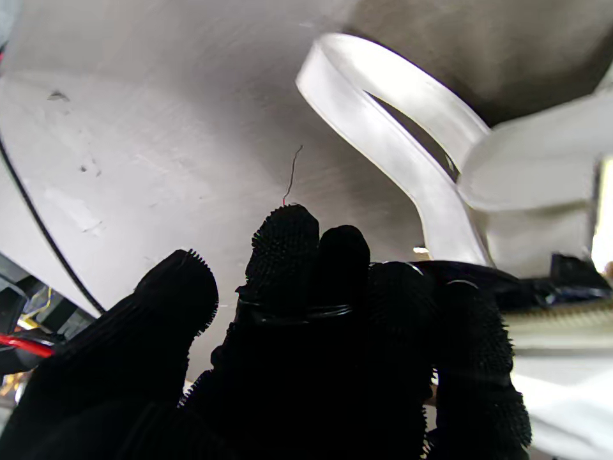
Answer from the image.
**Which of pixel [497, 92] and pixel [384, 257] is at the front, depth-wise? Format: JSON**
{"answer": "pixel [497, 92]"}

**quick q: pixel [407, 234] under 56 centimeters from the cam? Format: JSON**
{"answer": true}

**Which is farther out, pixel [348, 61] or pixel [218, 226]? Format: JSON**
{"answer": "pixel [218, 226]"}

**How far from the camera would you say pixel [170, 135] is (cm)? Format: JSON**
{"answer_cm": 25.8}

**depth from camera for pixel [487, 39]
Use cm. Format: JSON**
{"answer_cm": 14.6}

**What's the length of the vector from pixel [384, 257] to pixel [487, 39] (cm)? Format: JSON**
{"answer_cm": 15.6}

